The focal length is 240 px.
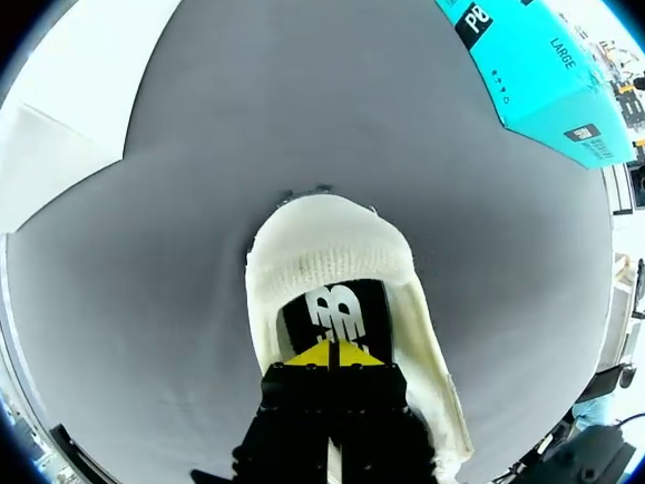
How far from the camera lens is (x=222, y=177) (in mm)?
159

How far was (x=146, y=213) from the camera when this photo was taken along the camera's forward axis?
151 mm

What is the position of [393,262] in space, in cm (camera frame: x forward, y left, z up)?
(11.1, -3.5, -1.0)

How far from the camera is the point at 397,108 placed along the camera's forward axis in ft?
0.573

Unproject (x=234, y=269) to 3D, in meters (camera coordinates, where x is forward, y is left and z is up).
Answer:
(0.159, 0.063, -0.019)

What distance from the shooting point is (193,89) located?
156 mm

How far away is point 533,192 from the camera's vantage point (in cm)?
19.5

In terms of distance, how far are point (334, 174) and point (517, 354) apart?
11.66 inches

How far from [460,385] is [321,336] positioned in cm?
17.7

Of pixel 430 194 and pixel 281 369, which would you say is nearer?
pixel 281 369

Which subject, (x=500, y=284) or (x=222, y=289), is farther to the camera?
(x=500, y=284)

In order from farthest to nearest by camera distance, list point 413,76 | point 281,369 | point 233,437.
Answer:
point 413,76 > point 233,437 > point 281,369

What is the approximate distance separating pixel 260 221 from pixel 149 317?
12.6 centimetres

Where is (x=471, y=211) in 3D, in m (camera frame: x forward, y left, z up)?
(0.181, -0.135, 0.030)

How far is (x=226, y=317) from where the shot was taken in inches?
6.17

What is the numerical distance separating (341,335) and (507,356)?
0.747ft

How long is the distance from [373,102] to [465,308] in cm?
20.0

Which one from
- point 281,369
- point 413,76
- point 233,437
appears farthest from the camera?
point 413,76

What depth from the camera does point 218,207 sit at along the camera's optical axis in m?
0.158

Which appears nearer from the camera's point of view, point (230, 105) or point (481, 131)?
point (230, 105)

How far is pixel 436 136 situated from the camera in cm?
17.8

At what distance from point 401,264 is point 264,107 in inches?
6.17

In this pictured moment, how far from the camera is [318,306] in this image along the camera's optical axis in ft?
0.421
